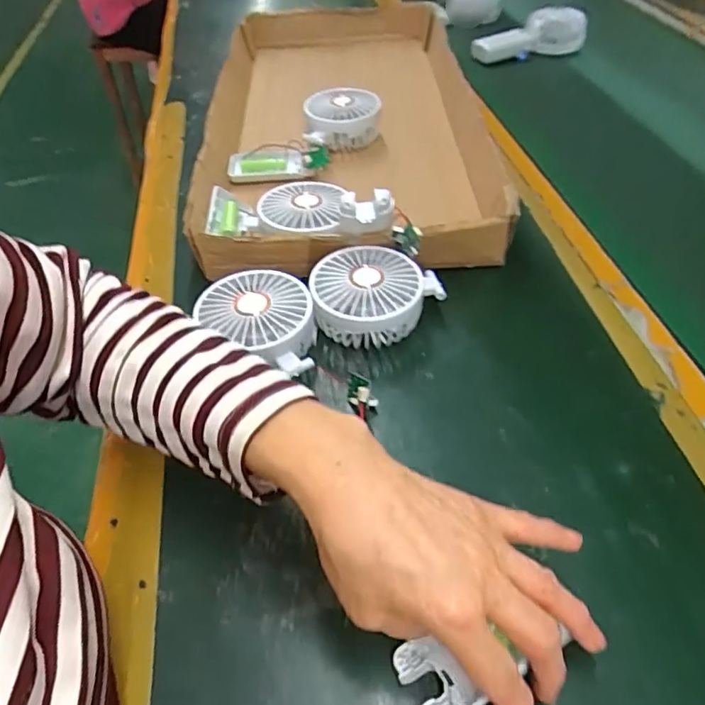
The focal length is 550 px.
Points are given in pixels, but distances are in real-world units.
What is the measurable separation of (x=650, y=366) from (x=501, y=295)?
13.4 cm

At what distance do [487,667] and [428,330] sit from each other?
0.27 meters

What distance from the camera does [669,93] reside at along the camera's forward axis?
871 mm

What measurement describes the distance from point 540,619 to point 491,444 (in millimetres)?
140

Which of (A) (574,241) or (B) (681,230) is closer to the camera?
(A) (574,241)

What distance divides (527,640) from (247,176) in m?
0.52

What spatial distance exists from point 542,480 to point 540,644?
125 mm

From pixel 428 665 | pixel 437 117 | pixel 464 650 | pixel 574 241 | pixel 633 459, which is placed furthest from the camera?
pixel 437 117

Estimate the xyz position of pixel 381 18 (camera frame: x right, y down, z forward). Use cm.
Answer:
(4.5, -51.1, 84.8)

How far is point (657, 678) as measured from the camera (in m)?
0.28

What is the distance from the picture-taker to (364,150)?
0.66 m

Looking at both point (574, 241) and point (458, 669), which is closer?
point (458, 669)

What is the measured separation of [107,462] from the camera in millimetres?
366

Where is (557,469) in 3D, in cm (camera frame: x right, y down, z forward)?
(13.1, 7.5, 35.5)

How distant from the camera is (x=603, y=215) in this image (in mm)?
801

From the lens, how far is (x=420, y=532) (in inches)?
9.11

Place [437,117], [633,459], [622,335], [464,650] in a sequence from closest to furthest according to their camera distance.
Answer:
[464,650] < [633,459] < [622,335] < [437,117]

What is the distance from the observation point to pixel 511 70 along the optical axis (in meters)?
0.88

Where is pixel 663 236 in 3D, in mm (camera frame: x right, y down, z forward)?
(436, -162, 776)

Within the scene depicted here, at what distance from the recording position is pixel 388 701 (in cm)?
27.3

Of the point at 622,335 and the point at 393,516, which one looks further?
the point at 622,335

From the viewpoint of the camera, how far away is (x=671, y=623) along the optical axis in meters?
0.29

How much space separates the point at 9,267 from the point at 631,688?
0.36 metres
